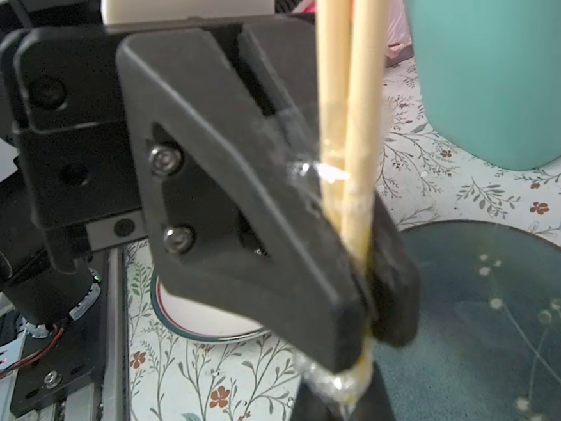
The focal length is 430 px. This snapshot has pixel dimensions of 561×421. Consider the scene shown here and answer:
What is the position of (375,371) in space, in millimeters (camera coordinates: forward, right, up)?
(89, 20, -29)

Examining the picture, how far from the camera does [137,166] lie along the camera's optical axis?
0.114 metres

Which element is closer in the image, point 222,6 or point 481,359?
point 222,6

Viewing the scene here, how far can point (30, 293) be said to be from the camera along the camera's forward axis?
0.428 meters

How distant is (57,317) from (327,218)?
436mm

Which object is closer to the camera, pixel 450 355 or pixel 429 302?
pixel 450 355

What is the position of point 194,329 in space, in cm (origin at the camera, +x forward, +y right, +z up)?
(39.4, -6.8, -9.0)

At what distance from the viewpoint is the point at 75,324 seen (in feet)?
1.477

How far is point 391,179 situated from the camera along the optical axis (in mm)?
479

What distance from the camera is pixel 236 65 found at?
0.115 m

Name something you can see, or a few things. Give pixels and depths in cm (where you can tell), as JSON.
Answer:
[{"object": "dark teal round plate", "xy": [531, 331], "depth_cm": 29.2}, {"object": "crinkled clear plastic sleeve", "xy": [331, 382]}]

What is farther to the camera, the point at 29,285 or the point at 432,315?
the point at 29,285

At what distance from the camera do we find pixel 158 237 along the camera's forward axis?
0.120 metres

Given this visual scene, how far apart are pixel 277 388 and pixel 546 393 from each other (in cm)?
18.3

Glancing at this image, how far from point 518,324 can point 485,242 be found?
0.068 meters

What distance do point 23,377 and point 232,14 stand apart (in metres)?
0.399

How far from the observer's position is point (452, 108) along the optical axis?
1.472 ft

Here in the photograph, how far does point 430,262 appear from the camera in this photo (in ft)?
1.165
